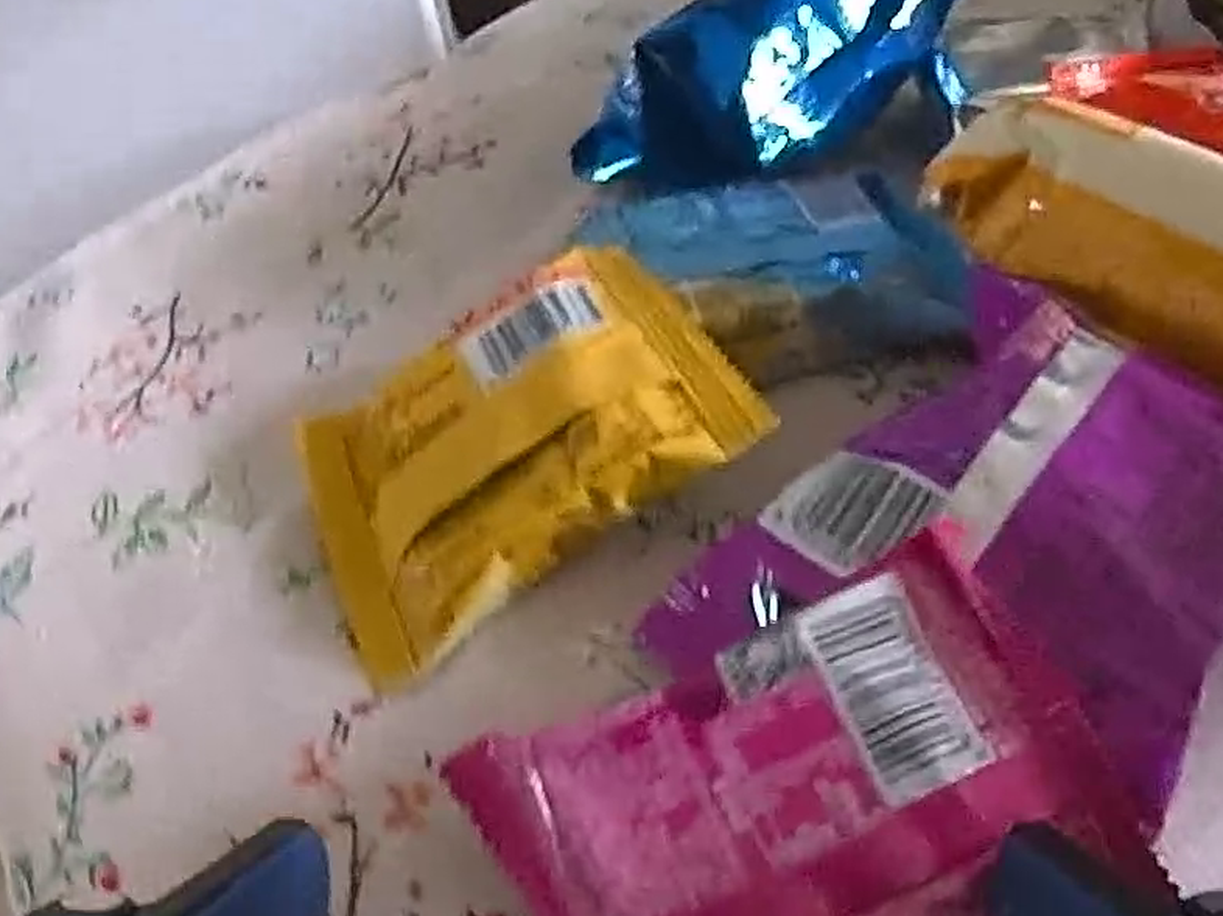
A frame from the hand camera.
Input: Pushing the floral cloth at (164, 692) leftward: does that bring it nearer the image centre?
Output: No.
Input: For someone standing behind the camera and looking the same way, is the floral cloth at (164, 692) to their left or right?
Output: Left.
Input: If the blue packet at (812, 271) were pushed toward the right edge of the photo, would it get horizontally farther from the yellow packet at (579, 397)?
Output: Yes.
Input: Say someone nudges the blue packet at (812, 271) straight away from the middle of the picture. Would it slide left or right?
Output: Right.
